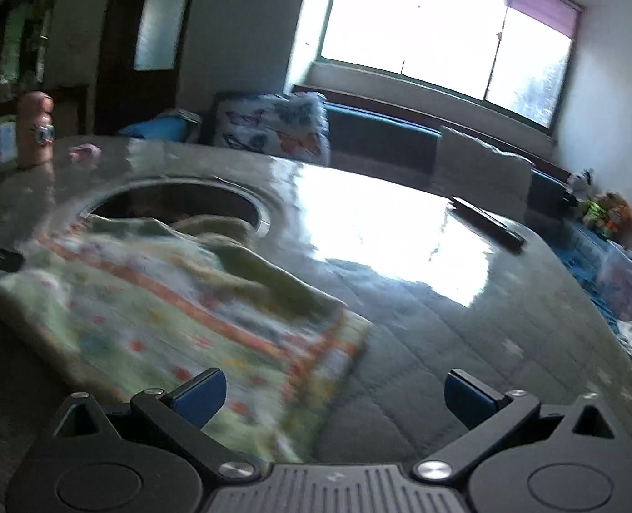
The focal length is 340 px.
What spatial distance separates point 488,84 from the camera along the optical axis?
221.7cm

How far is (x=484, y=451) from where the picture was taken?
2.17 inches

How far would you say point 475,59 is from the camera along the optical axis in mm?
2156

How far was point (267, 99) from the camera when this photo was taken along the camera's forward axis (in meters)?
1.697

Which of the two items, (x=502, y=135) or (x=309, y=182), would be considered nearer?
(x=309, y=182)

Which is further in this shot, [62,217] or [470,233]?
[470,233]

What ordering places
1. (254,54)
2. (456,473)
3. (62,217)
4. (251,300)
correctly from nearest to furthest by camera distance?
1. (456,473)
2. (251,300)
3. (62,217)
4. (254,54)

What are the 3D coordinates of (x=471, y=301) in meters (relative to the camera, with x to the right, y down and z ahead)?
(0.153, 0.042, 0.306)

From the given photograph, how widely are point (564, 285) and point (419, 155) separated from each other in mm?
1530

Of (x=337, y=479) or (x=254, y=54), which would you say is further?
(x=254, y=54)

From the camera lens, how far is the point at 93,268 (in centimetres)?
21.9

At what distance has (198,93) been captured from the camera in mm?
2000

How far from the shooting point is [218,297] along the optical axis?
0.733ft

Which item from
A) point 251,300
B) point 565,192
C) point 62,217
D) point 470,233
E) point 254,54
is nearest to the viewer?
point 251,300

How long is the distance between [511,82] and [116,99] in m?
3.298

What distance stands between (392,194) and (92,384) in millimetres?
523

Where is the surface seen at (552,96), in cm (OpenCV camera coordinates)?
(194.4, -142.2, 209.8)

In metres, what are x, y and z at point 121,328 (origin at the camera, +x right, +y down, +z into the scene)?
(-0.116, 0.040, 0.175)

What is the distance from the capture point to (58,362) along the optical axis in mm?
146

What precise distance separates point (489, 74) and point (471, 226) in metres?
2.478

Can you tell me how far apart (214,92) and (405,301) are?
2.176m

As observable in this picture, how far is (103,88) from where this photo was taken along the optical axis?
221.1 centimetres

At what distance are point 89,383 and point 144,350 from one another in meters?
0.039
